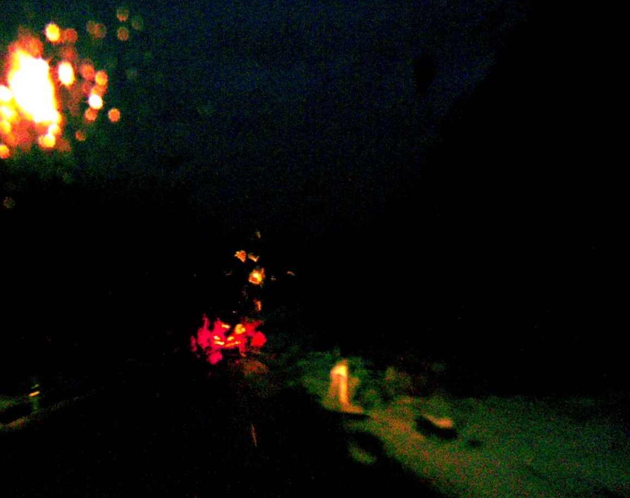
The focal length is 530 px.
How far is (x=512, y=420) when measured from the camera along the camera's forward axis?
8.65 metres

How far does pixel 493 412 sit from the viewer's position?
31.1 feet

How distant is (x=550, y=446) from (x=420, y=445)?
1498 millimetres

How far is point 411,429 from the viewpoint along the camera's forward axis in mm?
8256

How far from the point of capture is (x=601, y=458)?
6.03 metres

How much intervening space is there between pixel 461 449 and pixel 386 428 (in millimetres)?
1694

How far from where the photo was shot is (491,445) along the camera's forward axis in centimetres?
694

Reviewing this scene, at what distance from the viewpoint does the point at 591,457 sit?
237 inches

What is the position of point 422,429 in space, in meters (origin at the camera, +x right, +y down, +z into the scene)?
(1.60, 2.66, 7.94)

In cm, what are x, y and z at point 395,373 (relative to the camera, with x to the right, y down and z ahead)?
(191, 296, 1286)

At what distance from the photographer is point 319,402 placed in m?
11.9

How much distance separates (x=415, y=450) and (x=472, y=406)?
4.53m

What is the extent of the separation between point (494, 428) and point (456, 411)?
1.83 m

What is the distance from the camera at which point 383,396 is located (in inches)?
540

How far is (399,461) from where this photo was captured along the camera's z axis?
626 centimetres

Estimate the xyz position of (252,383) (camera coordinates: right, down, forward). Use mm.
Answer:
(-1946, 4169, 16198)

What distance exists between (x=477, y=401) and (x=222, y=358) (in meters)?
27.0
